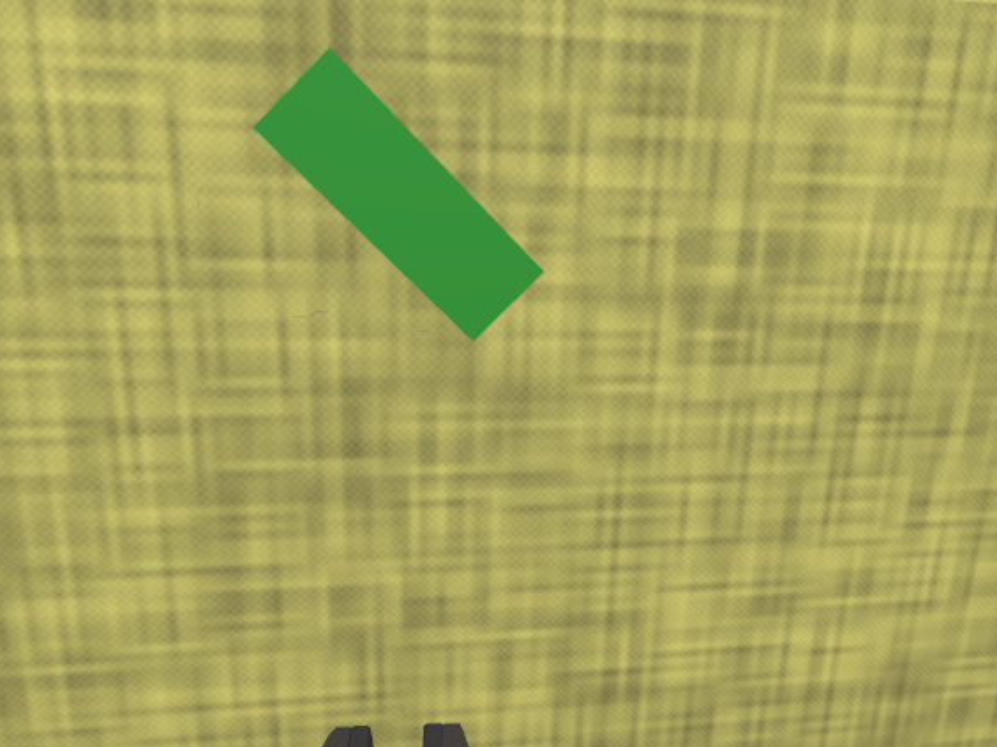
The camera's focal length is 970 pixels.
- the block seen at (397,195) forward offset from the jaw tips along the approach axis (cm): 15.7
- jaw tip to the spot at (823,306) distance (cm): 21.1
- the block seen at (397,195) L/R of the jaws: left
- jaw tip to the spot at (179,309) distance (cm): 17.5
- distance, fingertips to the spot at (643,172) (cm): 18.9
